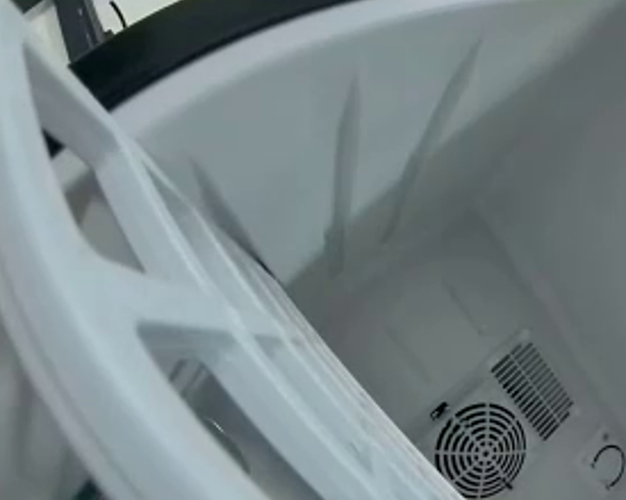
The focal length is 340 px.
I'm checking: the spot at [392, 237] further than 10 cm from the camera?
yes

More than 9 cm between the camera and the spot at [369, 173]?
yes

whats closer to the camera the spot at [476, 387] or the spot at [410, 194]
the spot at [410, 194]

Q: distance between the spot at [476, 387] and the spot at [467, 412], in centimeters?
about 2.3 cm

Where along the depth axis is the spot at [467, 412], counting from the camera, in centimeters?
about 22.0 cm

